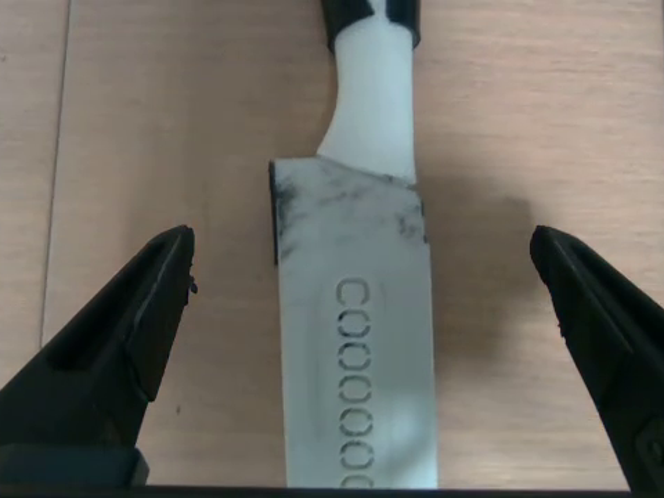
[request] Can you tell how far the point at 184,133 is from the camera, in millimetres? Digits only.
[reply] 171
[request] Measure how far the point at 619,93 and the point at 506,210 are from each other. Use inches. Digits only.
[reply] 2.4
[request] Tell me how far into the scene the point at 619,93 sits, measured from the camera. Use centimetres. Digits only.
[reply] 17.0
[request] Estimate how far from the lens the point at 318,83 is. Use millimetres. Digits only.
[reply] 174
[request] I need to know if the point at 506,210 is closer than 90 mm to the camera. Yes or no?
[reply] No
